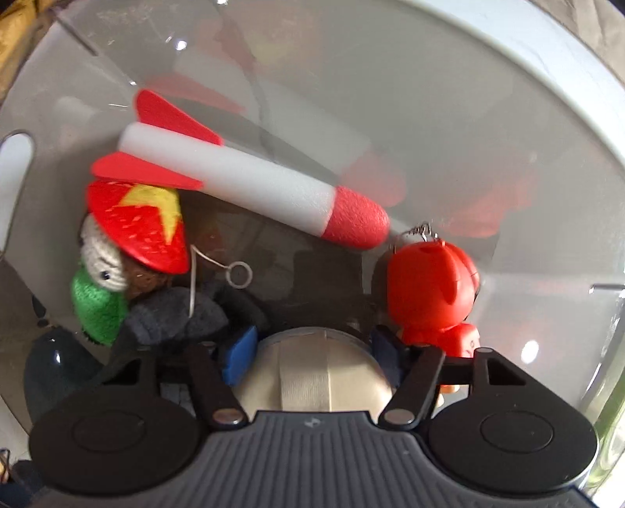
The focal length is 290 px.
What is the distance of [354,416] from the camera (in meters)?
0.06

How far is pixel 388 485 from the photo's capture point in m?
0.04

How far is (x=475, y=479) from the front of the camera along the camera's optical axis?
0.121 ft

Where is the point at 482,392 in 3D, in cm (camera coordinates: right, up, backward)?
(4.4, -3.3, -6.1)

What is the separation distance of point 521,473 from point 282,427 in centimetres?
5.3

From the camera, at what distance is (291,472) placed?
0.04m

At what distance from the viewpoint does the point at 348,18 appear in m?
0.16

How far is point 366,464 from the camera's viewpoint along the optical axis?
4.6cm

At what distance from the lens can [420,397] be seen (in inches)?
2.58

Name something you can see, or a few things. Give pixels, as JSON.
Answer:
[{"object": "crochet doll", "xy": [100, 281]}, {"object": "red figurine", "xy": [430, 289]}, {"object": "beige ball", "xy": [313, 371]}, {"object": "white foam rocket", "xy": [250, 184]}, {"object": "clear plastic bin", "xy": [488, 117]}]

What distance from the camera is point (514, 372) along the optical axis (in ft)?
0.23

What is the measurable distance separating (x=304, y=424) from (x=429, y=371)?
4.2 centimetres

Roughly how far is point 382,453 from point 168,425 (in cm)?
4.6

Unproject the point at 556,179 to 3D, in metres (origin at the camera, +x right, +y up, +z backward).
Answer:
(0.238, 0.086, -0.201)
